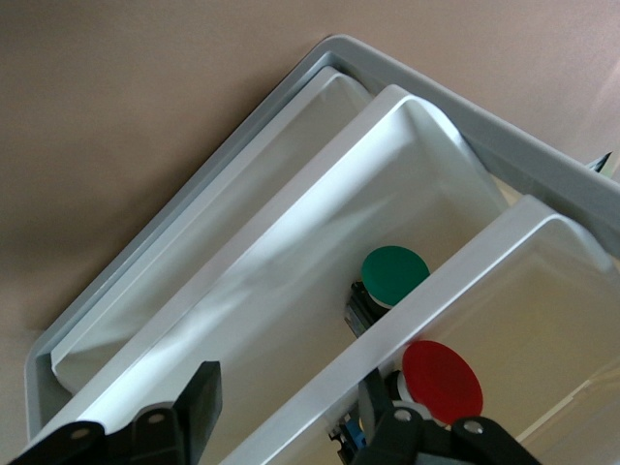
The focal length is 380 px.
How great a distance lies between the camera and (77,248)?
22.2cm

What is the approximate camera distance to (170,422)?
0.363 ft

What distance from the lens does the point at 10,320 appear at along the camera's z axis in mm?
230

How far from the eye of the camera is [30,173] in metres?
0.181

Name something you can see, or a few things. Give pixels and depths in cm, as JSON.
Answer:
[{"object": "green-capped button", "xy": [393, 275], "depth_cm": 20.6}, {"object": "drawer", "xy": [504, 291], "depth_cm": 17.5}]

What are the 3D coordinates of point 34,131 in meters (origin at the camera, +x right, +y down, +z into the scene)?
(-0.128, -0.048, 0.171)

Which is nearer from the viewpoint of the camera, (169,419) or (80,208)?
(169,419)

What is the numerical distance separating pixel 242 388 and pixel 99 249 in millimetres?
128

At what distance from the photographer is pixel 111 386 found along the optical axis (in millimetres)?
177

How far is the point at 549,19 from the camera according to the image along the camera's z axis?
0.312 m

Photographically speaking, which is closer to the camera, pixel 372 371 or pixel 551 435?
pixel 372 371

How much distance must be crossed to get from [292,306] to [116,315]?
0.114 m

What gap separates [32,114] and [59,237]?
0.074 metres

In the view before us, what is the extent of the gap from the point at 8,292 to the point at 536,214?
0.895 ft

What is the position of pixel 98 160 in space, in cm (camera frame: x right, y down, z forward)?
(-11.2, -4.0, 19.4)

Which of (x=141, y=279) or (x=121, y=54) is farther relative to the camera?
(x=141, y=279)

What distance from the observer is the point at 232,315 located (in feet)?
0.627

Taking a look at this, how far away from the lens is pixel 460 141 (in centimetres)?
15.6
